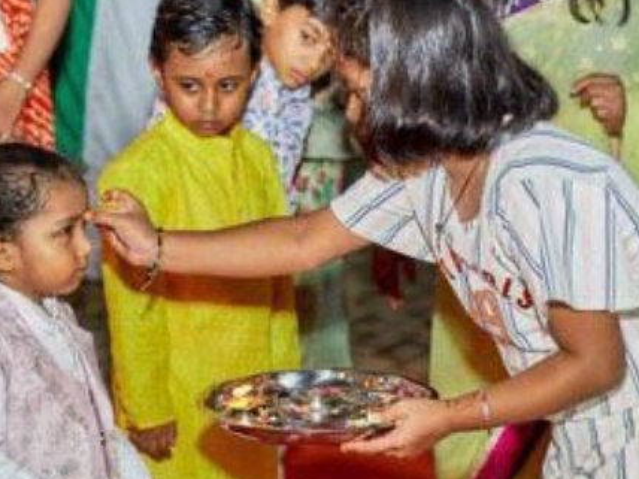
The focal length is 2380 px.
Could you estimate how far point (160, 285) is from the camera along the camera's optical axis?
367 centimetres

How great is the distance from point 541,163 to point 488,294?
0.74ft

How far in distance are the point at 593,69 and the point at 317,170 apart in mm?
714

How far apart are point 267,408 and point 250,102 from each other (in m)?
0.91

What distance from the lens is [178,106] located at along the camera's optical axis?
146 inches

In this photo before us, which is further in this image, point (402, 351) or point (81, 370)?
point (402, 351)

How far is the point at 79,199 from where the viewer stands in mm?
3339

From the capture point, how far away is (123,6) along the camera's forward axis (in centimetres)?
631

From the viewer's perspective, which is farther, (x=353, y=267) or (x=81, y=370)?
(x=353, y=267)

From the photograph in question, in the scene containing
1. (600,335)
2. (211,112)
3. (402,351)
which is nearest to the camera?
(600,335)

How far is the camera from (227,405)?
11.5 ft

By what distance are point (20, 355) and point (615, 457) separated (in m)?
0.82

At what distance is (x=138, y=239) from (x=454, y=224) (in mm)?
520

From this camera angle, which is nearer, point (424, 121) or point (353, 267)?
point (424, 121)

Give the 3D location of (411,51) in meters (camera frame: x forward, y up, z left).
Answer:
(3.09, 0.24, -0.12)

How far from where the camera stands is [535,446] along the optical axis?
152 inches

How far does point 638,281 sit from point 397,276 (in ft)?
4.06

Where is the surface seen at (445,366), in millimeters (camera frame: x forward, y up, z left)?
(3978, -212, -210)

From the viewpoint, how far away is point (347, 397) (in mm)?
3622

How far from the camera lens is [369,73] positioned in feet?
10.2

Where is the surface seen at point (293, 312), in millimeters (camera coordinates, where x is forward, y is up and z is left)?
(3938, -121, 43)

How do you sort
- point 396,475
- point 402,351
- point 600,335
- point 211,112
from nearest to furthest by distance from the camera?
point 600,335 < point 211,112 < point 396,475 < point 402,351

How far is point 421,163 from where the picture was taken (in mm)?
3166
